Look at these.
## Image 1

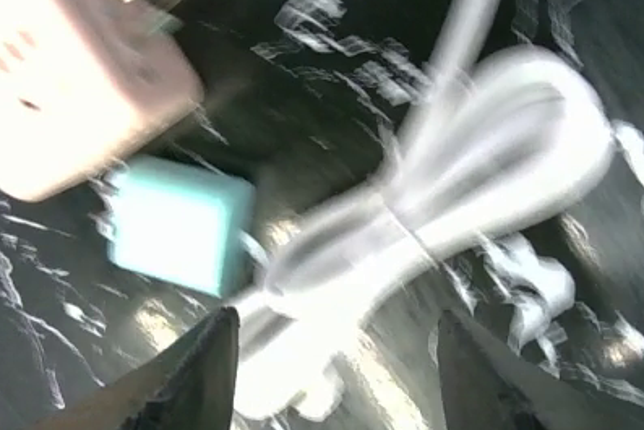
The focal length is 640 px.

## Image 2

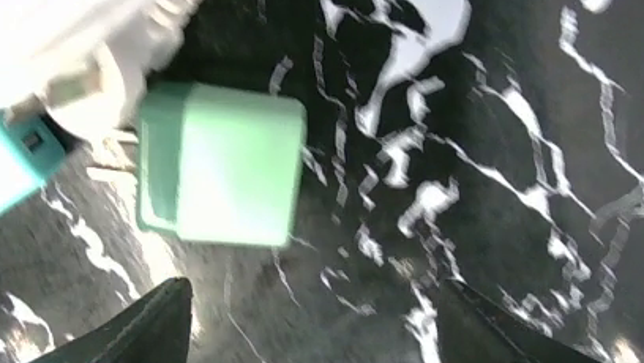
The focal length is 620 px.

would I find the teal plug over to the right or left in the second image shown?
left
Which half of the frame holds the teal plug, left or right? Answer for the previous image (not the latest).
left
